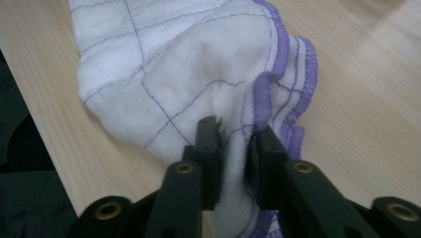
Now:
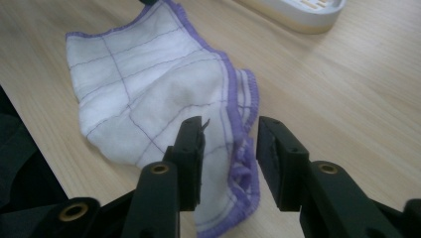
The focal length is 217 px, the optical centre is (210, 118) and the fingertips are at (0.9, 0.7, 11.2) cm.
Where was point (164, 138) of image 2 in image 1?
[187, 118]
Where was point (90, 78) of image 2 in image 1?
[96, 27]
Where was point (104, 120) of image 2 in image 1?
[109, 83]
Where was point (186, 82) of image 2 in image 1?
[221, 45]
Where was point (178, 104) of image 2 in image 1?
[207, 76]
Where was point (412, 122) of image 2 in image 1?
out of view
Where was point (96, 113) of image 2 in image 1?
[100, 73]
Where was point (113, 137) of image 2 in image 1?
[119, 108]
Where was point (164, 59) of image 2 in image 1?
[191, 9]
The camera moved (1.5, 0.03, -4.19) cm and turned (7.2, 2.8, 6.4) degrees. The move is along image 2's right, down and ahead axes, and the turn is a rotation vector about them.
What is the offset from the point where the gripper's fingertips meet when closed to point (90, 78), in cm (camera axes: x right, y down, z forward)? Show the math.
Same point in image 1: (96, 27)
Lens distortion: small
Corrected for the turn = (96, 27) rotated by (-7.2, -2.8, -6.4) degrees = (79, 69)
Disparity in x = 79 - 90 = -11 px
Pixels from centre = 79 - 210 = -131 px
Depth = (focal length × move right - pixels from centre × move ahead) / disparity = (217 × 1.5 - (-131) × (-4.19)) / (-11) = (325.5 - 548.89) / (-11) = -223.39 / (-11) = 20.3 cm
Right of the camera = (x - centre x) × depth / focal length = (90 - 210) × 20.3 / 217 = -11.2 cm
Down from the camera = (y - centre y) × depth / focal length = (78 - 118) × 20.3 / 217 = -3.7 cm
From the fingertips = (right, down, depth) - fingertips = (-11.2, -3.7, 20.3) - (0.9, 0.7, 11.2) = (-12.1, -4.4, 9.1) cm
Between the fingers? no
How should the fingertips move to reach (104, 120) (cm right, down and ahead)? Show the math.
Same point in image 1: (109, 83)
Lens distortion: small
Corrected for the turn = (109, 83) rotated by (-7.2, -2.8, -6.4) degrees = (95, 122)
Disparity in x = 95 - 104 = -9 px, too small to triangulate
Depth by eye ≈ 17.8 cm
Right of the camera = (x - centre x) × depth / focal length = (104 - 210) × 17.8 / 217 = -8.7 cm
Down from the camera = (y - centre y) × depth / focal length = (120 - 118) × 17.8 / 217 = 0.2 cm
From the fingertips = (right, down, depth) - fingertips = (-8.7, 0.2, 17.8) - (0.9, 0.7, 11.2) = (-9.6, -0.5, 6.6) cm
Between the fingers? no
